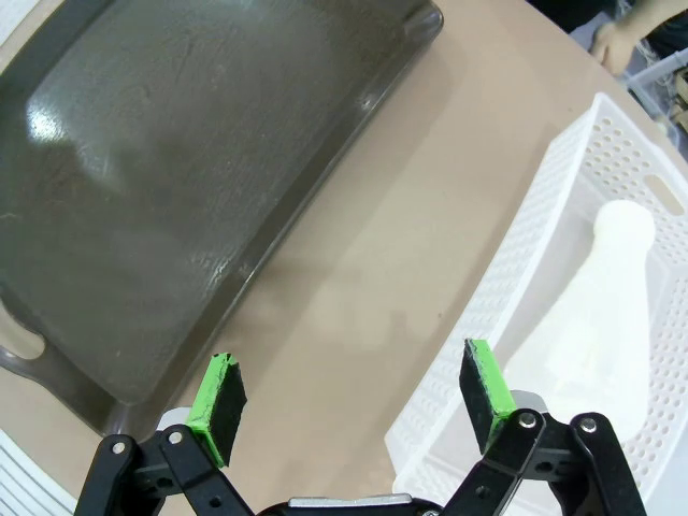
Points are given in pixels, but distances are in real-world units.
- Between the point at column 292, row 321 and the point at column 44, row 229, what's the distance? Reply in plain English.
- The segment joining the point at column 292, row 321 and the point at column 44, row 229 has a length of 196 mm.
- From where this photo was taken, how far away is the point at column 171, row 356? Reply in plain English.
- The z-distance from the camera to the point at column 171, row 356 is 230 mm.
- Which has the lower depth value, the point at column 209, row 475 or the point at column 473, row 240? Reply in plain English.
- Of the point at column 209, row 475 and the point at column 473, row 240, the lower depth value goes to the point at column 209, row 475.
- How far does the camera sit from the point at column 156, row 416? Reply in plain English.
- Seen from the camera, the point at column 156, row 416 lies at a depth of 223 mm.
- How long would a straight line from the point at column 627, row 281 to the point at column 171, row 356 be? Reply in plain English.
- The 3D distance between the point at column 627, row 281 and the point at column 171, row 356 comes to 371 mm.
